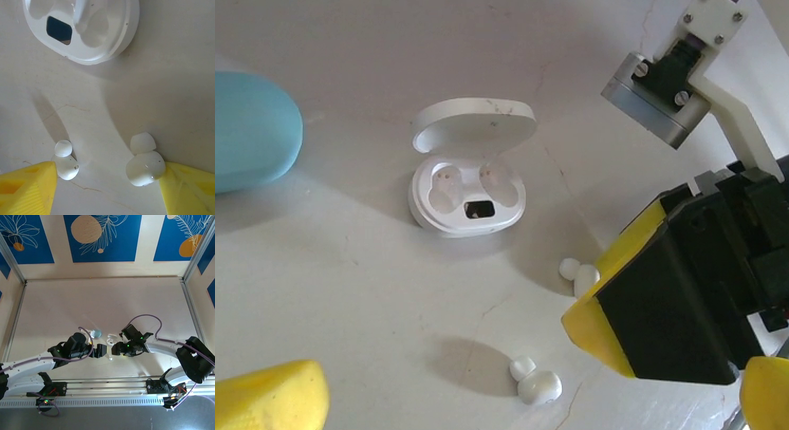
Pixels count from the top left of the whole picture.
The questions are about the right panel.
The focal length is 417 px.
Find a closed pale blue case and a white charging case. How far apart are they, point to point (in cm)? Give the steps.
Closed pale blue case: pixel (230, 131), depth ≈ 14.6 cm
White charging case: pixel (467, 189), depth ≈ 19.8 cm
Difference in the image plane ≈ 7.9 cm
Depth difference = 19.8 - 14.6 = 5.2 cm
Straight-line distance = √(difference in the image plane² + depth difference²) = √(7.9² + 5.2²) = 9.5 cm
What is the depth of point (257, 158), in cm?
14.9
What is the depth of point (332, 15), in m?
0.21
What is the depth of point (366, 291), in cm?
17.7
